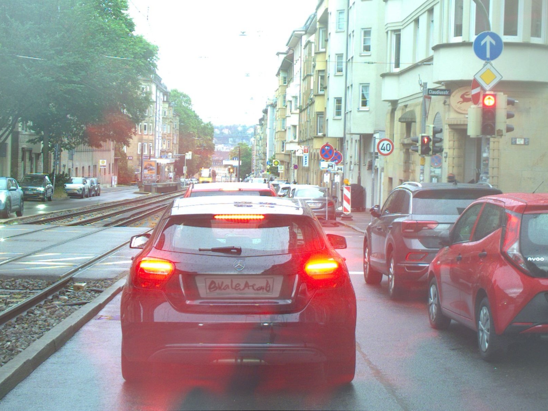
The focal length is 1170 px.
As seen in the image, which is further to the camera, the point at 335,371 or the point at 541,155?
the point at 541,155

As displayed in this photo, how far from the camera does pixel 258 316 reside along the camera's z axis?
8441mm

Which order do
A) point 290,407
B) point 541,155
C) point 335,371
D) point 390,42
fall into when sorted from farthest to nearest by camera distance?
point 390,42, point 541,155, point 335,371, point 290,407

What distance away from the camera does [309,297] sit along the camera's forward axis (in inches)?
333

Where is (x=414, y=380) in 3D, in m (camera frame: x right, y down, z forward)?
(1.11, 1.37, 9.30)

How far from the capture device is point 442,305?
1254 cm

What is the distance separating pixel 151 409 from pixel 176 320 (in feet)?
2.13

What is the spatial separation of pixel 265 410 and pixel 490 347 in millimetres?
2651

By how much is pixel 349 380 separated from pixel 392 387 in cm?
57

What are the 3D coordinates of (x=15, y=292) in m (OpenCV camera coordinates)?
(-3.78, 1.26, 17.11)

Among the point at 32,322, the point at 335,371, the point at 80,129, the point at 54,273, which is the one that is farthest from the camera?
the point at 80,129

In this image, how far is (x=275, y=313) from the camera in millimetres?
8397

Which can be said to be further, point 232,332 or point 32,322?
point 32,322

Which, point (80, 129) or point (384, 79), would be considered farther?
point (80, 129)

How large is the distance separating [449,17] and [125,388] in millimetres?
33035

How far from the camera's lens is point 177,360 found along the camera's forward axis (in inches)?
331

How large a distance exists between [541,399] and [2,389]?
3902 mm

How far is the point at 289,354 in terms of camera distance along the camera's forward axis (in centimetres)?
836

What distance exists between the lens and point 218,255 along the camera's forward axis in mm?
8442

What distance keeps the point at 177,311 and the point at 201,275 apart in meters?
0.31

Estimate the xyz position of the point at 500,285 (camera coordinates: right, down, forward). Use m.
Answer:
(1.92, 0.67, 9.99)

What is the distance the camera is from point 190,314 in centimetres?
842

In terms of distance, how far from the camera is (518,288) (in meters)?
9.84
